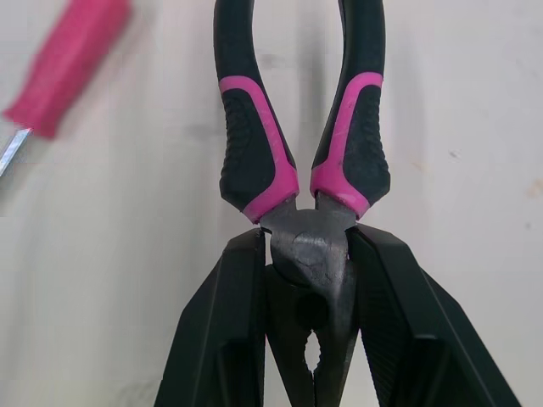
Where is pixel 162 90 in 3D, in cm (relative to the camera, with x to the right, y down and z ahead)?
(-6.4, -6.6, 19.1)

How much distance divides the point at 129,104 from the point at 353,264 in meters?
0.164

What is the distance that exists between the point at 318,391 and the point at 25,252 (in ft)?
0.543

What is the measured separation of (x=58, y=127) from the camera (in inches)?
7.23

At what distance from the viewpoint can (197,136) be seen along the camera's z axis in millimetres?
187

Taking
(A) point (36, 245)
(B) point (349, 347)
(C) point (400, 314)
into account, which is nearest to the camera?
(C) point (400, 314)

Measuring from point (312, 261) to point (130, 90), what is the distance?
0.545ft

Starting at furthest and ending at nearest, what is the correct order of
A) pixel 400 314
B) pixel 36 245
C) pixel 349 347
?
pixel 36 245 → pixel 349 347 → pixel 400 314

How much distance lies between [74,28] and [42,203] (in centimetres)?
9.5

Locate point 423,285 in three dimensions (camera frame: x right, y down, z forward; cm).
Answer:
(2.9, 1.6, 6.5)

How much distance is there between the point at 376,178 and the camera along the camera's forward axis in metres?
0.087

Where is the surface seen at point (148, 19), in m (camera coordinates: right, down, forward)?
(-0.075, -0.112, 0.199)

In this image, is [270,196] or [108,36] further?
[108,36]

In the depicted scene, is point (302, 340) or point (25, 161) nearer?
point (302, 340)

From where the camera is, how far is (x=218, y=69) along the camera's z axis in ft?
0.300

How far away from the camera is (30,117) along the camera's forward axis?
173mm

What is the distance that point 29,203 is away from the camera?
0.572ft

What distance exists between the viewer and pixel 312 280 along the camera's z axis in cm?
7.7

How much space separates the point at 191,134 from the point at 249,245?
126mm

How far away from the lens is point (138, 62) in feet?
0.636

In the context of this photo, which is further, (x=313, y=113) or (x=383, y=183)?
(x=313, y=113)

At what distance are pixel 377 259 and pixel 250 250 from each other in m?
0.028

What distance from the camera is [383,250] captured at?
0.072m
